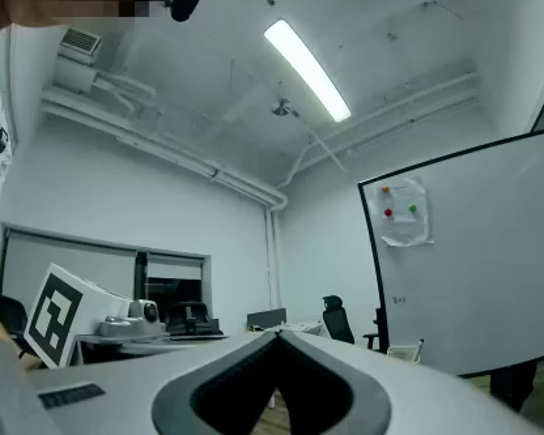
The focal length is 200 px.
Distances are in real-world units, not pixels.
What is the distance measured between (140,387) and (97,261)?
2310 mm

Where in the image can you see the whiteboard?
(492, 257)

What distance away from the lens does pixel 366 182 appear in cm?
87.5

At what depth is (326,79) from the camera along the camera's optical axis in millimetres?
1530

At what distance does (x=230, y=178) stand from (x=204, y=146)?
0.682m

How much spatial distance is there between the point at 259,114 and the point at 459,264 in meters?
2.813

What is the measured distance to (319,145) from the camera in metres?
3.239

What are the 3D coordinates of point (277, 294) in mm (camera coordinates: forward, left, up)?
(3152, -92, -1291)

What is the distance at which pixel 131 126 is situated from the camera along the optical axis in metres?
1.694

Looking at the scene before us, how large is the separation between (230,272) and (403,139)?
10.632 feet

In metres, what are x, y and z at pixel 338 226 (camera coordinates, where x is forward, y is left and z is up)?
(2.929, -1.011, -0.132)

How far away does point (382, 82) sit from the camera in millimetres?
2193

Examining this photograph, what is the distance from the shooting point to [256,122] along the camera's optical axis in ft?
9.161

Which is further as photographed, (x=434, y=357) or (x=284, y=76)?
(x=284, y=76)

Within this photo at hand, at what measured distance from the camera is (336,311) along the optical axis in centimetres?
209.9

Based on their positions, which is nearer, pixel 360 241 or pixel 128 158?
pixel 128 158

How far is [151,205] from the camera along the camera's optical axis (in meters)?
2.127

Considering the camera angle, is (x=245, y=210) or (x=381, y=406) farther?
(x=245, y=210)
